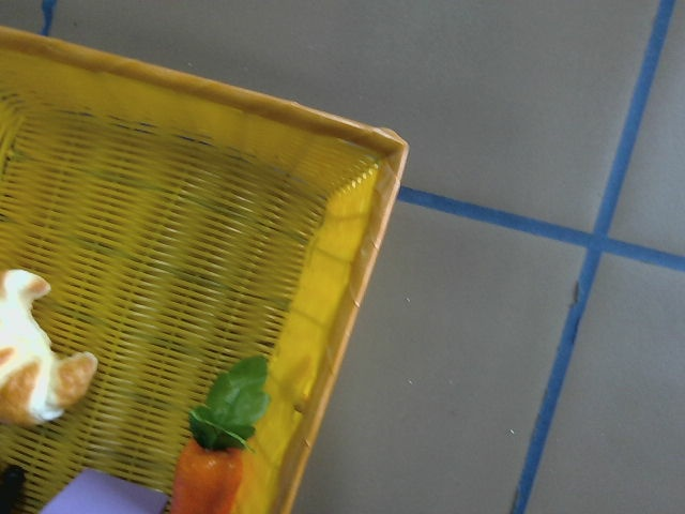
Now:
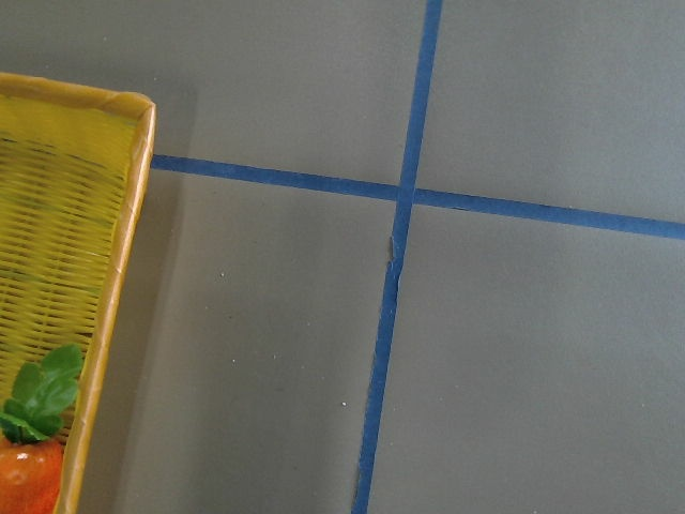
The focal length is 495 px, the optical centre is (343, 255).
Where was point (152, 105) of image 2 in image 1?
[406, 145]
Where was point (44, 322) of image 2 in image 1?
[227, 329]
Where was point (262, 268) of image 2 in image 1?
[448, 298]
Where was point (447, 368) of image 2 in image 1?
[612, 409]
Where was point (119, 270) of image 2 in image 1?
[356, 302]
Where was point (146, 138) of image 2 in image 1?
[395, 175]
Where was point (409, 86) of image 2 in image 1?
[614, 135]
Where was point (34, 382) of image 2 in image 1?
[223, 390]
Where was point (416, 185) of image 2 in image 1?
[609, 235]
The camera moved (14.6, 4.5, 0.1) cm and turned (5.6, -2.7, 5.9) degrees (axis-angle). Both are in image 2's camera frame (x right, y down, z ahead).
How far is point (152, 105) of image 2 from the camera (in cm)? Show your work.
Match in image 1: (406, 145)
Lens distortion: small
Corrected for the turn = (406, 145) rotated by (-5.6, 2.7, -5.9) degrees = (419, 187)
Parallax in x = 419 - 152 = 267 px
Pixels from centre = 419 - 343 = 76 px
Depth = (focal length * move right - pixels from centre * move ahead) / parallax = (495 * 14.6 - 76 * 0.1) / 267 = (7227 - 7.6) / 267 = 7219.4 / 267 = 27.0 cm
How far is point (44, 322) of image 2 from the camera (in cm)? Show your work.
Match in image 1: (227, 329)
Lens distortion: small
Corrected for the turn = (227, 329) rotated by (-5.6, 2.7, -5.9) degrees = (260, 389)
Parallax in x = 260 - 44 = 216 px
Pixels from centre = 260 - 343 = -83 px
Depth = (focal length * move right - pixels from centre * move ahead) / parallax = (495 * 14.6 - (-83) * 0.1) / 216 = (7227 - (-8.3)) / 216 = 7235.3 / 216 = 33.5 cm
